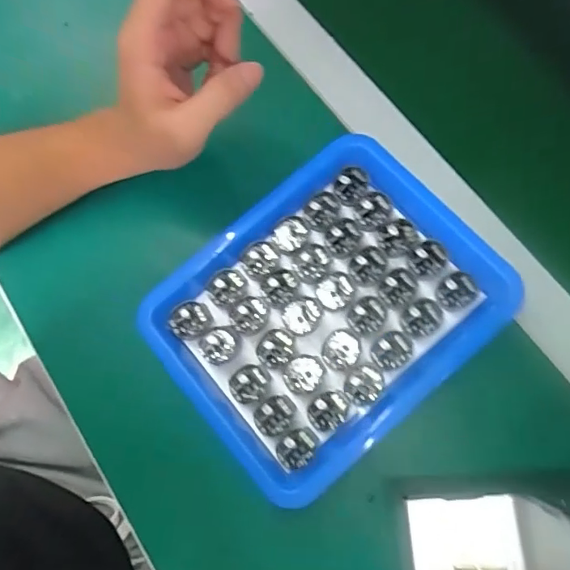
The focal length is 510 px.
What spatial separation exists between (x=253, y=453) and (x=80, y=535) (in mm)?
183

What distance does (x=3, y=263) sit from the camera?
0.401 metres

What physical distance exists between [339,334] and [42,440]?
295 millimetres

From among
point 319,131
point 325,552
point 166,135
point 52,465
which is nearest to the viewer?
point 166,135

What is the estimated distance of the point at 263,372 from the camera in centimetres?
34.5

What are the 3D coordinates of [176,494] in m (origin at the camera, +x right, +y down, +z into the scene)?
(-0.076, 0.145, 0.351)

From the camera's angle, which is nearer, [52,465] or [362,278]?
[362,278]

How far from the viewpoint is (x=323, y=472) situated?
0.318m

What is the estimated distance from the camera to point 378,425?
0.324m

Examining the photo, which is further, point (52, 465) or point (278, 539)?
point (52, 465)

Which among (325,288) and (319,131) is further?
(319,131)

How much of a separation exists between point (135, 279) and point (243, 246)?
106 millimetres

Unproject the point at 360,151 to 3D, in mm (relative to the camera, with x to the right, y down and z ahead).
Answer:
(55, -97, 366)

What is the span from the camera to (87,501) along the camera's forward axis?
17.37 inches

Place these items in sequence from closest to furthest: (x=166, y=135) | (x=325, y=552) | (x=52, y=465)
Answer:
(x=166, y=135), (x=325, y=552), (x=52, y=465)

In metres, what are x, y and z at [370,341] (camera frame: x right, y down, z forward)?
(0.058, 0.038, 0.344)

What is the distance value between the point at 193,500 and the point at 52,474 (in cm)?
17.9

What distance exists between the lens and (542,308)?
1.180 ft

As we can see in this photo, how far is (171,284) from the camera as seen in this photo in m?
0.355

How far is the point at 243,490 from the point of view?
356 mm

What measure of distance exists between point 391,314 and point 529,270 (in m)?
0.110

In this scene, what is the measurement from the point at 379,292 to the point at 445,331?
0.053 metres

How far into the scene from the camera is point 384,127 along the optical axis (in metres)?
0.421
